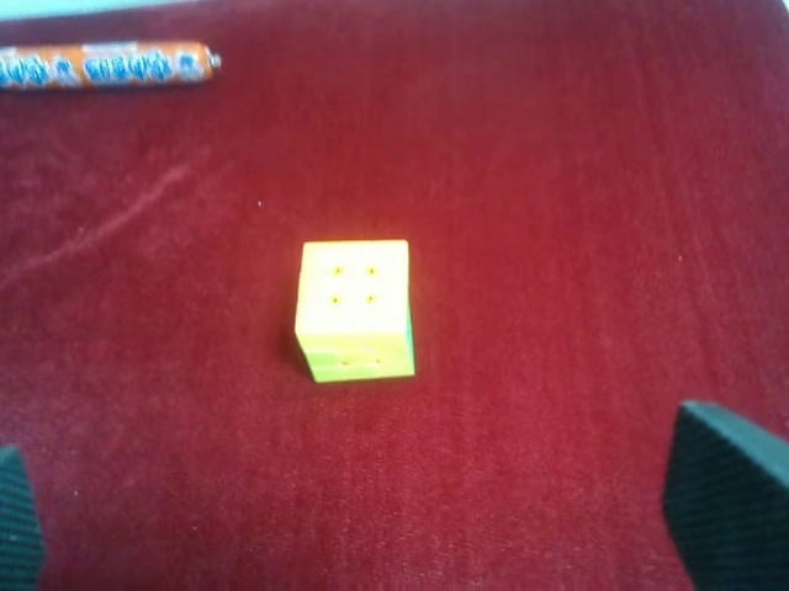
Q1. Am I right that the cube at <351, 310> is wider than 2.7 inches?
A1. No

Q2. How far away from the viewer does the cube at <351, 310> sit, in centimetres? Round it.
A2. 37

